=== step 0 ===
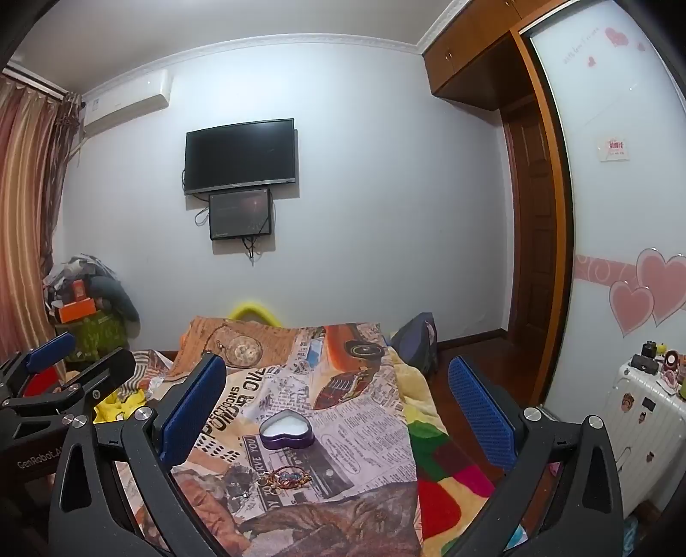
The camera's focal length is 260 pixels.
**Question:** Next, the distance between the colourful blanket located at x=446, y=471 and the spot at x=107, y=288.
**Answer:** 1.950 m

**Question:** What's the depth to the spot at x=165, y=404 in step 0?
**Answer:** 0.072 m

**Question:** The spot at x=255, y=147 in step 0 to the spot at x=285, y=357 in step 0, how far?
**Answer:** 1.273 m

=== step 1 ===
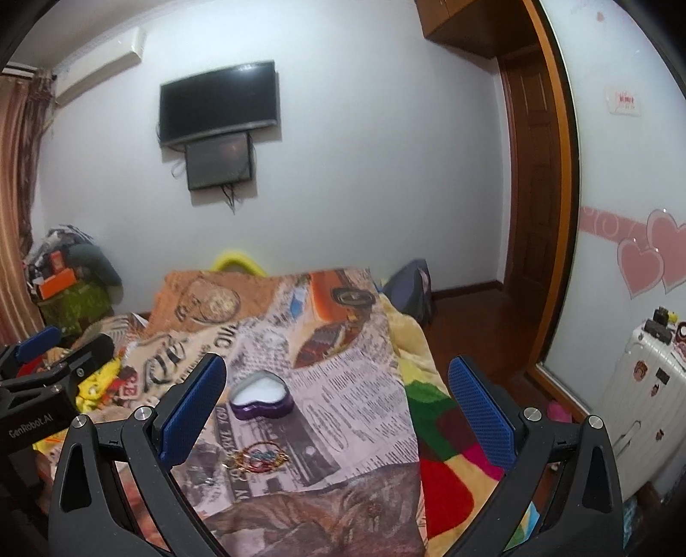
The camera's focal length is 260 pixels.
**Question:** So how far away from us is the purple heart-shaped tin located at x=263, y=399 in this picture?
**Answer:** 0.371 m

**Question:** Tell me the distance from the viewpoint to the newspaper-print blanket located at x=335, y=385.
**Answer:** 0.429 m

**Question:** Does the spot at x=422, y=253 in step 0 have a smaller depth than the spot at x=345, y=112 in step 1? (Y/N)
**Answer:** N

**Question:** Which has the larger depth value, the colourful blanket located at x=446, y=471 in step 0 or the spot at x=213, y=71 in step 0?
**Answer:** the spot at x=213, y=71 in step 0

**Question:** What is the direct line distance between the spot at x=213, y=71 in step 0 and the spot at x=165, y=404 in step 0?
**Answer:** 2.194 m

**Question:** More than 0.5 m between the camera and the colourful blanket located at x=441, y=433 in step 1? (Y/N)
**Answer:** N

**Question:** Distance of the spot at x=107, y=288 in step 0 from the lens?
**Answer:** 1.274 m

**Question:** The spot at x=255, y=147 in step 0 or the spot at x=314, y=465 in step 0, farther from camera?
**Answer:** the spot at x=255, y=147 in step 0

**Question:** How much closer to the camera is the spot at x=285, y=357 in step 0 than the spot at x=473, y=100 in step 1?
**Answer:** 0.572 m

